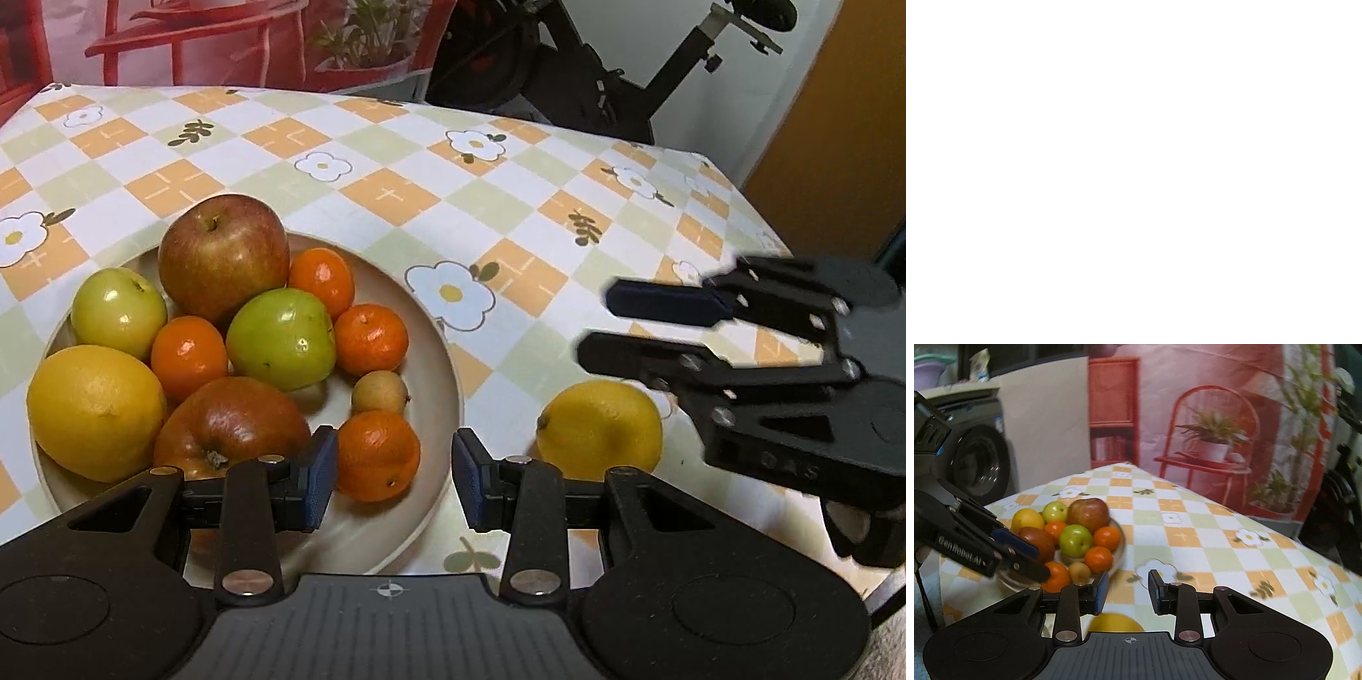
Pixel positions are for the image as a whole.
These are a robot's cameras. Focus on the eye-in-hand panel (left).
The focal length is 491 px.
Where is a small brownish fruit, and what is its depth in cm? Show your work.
Pixel: (379, 393)
Endpoints: (351, 392), (408, 394)
Size in the image = √((408 − 351)² + (394 − 392)²) = 57 px
Real size ≈ 2.4 cm
Distance from the camera = focal length × real size / size in the image = 491 × 2.4 / 57 = 20.7 cm
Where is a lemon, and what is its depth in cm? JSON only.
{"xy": [95, 412], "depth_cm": 14.8}
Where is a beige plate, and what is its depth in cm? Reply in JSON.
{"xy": [435, 339], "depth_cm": 23.7}
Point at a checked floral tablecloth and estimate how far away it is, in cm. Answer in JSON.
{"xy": [389, 196], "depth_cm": 34.9}
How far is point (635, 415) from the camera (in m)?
0.20
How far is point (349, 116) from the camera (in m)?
0.42
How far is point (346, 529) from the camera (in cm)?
18.5
